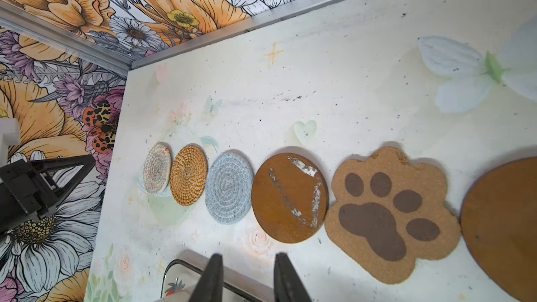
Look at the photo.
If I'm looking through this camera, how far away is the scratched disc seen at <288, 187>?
11.8in
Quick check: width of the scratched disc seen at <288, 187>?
4.2in
